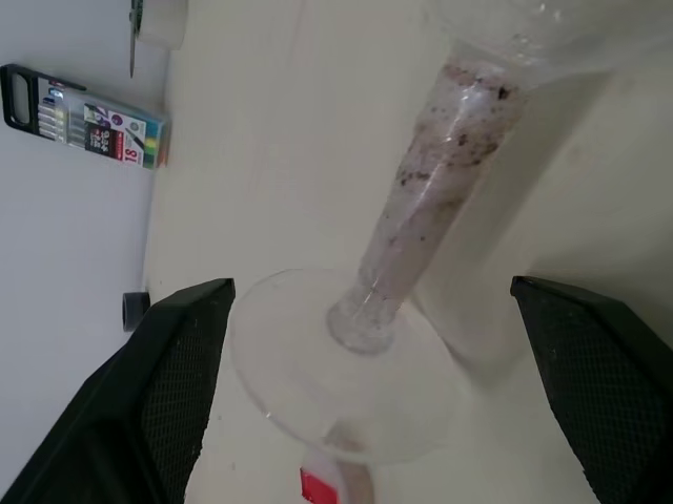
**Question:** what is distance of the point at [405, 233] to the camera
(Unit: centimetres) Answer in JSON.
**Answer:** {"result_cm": 10.4}

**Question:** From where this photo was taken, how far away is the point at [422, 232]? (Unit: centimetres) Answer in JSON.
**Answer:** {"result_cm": 10.3}

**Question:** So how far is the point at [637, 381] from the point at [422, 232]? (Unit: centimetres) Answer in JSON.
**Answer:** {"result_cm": 5.3}

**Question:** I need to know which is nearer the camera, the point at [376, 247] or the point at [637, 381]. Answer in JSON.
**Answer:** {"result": "point at [637, 381]"}

